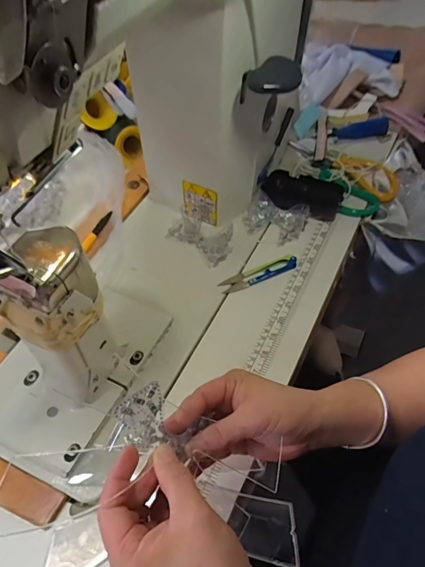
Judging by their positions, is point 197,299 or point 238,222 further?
point 238,222

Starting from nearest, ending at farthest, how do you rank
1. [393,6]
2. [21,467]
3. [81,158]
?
[21,467]
[81,158]
[393,6]

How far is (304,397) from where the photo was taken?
0.316 meters

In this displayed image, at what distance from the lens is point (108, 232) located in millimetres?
547

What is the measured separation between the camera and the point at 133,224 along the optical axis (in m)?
0.560

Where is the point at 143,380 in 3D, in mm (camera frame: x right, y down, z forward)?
(-73, 106, 435)

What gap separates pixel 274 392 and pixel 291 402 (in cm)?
1.7

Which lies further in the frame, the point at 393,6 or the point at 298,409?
the point at 393,6

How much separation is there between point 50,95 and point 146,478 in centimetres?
23.1

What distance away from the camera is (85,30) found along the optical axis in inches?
8.73

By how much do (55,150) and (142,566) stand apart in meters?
0.254

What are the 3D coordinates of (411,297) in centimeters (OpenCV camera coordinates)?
(69.9, 5.1, 138.8)

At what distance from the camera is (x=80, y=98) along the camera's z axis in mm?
256

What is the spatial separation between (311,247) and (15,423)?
401 millimetres

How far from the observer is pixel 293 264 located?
0.520 m

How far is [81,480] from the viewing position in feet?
1.237

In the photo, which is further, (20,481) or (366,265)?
(366,265)

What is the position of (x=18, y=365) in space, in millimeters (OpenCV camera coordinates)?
(-204, 88, 437)

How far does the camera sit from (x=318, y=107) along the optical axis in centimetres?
70.0

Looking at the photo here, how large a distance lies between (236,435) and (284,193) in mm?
381

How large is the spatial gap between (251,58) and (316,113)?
313mm

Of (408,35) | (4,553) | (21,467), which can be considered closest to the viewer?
(4,553)

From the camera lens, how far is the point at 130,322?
0.477m
